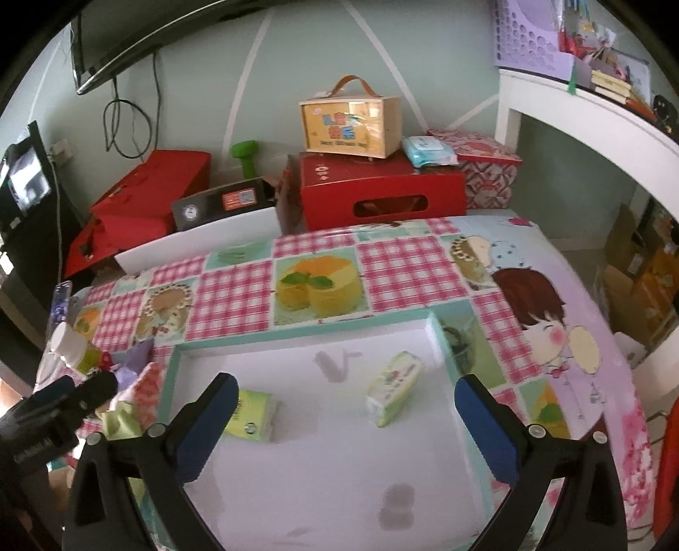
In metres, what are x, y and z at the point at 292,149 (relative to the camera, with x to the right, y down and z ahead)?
(-0.136, -0.395, 0.602)

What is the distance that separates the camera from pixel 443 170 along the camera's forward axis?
45.6 cm

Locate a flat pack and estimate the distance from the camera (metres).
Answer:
(252,413), 0.202 metres

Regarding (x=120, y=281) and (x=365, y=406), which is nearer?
(x=365, y=406)

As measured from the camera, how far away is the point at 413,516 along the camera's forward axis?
0.500 feet

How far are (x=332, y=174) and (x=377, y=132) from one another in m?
0.13

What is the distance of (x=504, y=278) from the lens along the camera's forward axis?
0.30 m

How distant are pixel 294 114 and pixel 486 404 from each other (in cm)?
70.1

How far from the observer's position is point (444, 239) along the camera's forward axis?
14.44 inches

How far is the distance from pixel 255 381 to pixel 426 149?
0.50 meters

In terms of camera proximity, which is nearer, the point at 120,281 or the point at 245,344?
the point at 245,344

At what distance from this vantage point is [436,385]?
22.9 cm

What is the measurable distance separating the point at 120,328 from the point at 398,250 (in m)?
0.47

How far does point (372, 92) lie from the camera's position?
0.42 metres

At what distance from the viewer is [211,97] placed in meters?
0.45

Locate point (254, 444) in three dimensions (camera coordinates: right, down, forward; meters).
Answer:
(-0.083, 0.136, 0.206)

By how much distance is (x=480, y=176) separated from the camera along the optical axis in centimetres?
49.6

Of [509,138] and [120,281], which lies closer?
[120,281]
